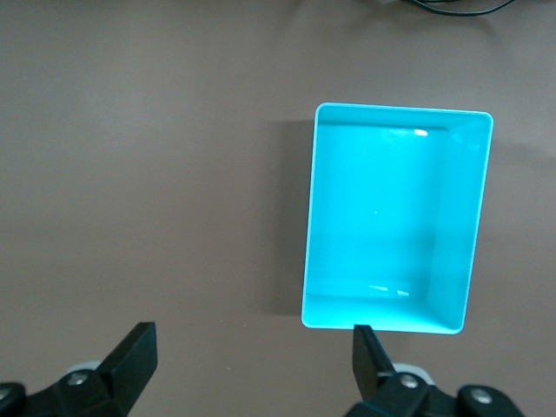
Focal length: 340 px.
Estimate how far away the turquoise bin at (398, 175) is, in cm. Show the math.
Actual span ≈ 25.0 cm
Edge pixels: (309, 213), (478, 225)
Apparent span = √((478 - 309)² + (225 - 213)²) = 169 px
Distance from the camera = focal length · actual span / apparent span = 340 · 25.0 / 169 = 50.3 cm
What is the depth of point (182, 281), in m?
0.59
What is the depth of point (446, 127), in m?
0.53
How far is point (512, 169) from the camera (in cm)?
55.5
